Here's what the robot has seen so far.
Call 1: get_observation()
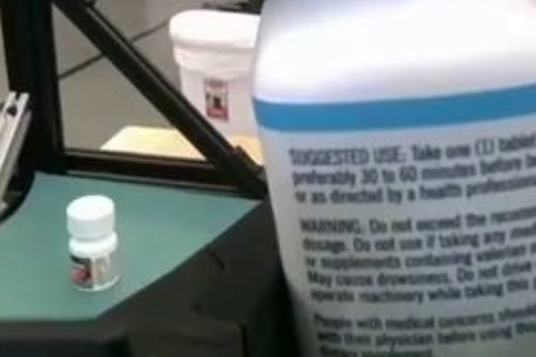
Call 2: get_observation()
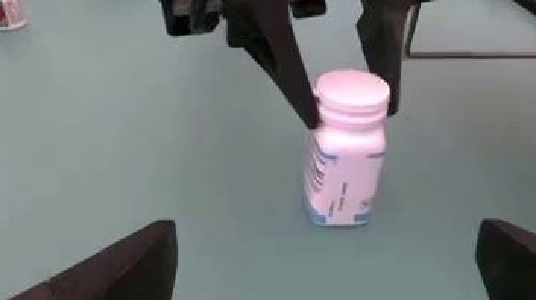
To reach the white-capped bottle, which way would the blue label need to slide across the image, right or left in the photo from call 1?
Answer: left
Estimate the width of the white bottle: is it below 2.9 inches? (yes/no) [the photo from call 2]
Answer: yes
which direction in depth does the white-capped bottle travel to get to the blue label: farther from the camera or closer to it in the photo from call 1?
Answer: closer
